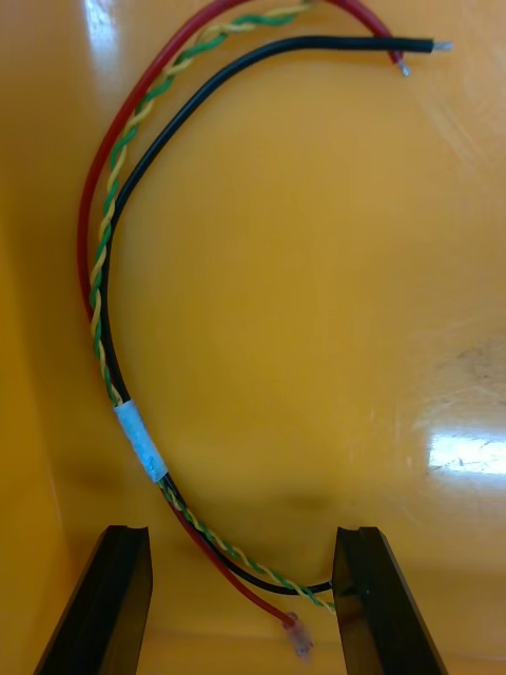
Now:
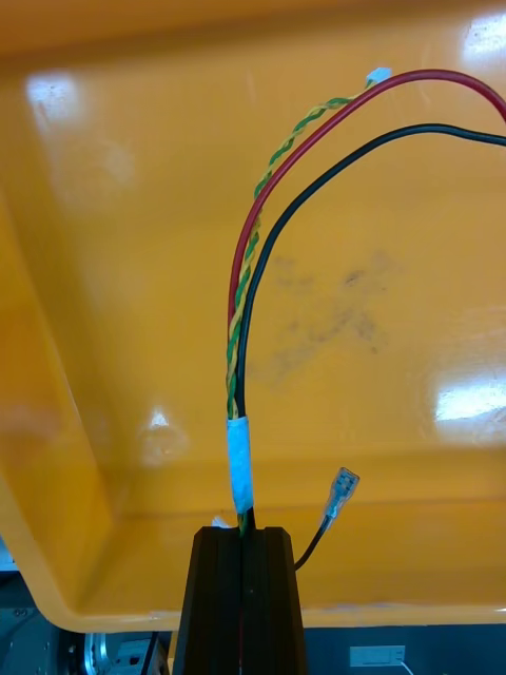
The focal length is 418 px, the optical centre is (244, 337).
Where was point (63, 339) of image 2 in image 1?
[29, 211]
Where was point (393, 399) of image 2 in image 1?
out of view
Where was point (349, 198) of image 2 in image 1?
out of view
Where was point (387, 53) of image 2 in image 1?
out of view
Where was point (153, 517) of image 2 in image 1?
[164, 640]
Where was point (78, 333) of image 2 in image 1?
[70, 201]
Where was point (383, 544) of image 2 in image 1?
out of view
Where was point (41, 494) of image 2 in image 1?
out of view
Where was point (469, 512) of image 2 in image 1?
out of view
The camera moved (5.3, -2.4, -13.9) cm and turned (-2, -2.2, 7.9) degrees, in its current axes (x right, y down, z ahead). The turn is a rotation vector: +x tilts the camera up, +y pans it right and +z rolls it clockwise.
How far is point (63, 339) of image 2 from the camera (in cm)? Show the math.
In image 1: (29, 211)
Lens distortion: small
Without the rotation = (29, 211) rotated by (2, 2.2, -7.9) degrees = (31, 227)
Disparity in y = 227 - 339 = -112 px
Pixels from centre = 227 - 337 = -110 px
Depth = (focal length * move down - pixels from centre * move ahead) / disparity = (418 * (-2.4) - (-110) * (-13.9)) / (-112) = (-1003.2 - 1529) / (-112) = -2532.2 / (-112) = 22.6 cm
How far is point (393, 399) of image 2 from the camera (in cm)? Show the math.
In image 1: out of view, so can't triangulate
Depth ≈ 23.3 cm
